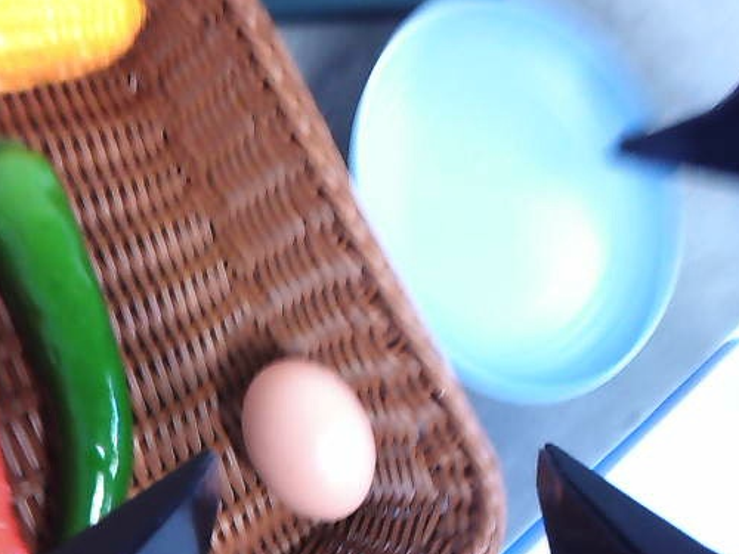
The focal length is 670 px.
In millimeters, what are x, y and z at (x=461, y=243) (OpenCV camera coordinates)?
(50, -18, 362)

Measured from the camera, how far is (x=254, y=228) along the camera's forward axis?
265 millimetres

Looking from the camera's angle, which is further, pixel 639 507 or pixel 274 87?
pixel 274 87

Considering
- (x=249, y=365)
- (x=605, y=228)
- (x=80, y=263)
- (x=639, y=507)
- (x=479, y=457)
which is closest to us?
(x=639, y=507)

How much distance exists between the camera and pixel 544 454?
0.122 metres

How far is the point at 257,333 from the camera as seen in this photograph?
27.0 cm

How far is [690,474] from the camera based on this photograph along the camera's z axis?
1.321ft

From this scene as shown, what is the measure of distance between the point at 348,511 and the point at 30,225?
0.137 meters

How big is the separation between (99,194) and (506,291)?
0.213 meters

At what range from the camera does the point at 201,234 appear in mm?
270

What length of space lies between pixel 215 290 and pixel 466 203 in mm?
164

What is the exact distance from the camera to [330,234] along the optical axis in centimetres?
25.2

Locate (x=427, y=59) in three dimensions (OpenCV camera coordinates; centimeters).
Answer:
(3.4, -12.5, 39.1)

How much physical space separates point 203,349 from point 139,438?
0.040 metres

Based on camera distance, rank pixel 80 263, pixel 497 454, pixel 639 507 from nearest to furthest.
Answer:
pixel 639 507 → pixel 80 263 → pixel 497 454

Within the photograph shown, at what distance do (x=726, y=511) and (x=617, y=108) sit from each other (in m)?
0.273

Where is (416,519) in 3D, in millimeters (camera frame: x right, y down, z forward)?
(17, 91, 247)

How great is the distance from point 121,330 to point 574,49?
0.368 meters

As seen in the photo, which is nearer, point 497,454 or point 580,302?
point 497,454

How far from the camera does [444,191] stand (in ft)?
1.201

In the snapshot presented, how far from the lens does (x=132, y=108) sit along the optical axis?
0.894 ft

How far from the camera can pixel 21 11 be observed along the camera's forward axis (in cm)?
21.7

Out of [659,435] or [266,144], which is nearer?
[266,144]
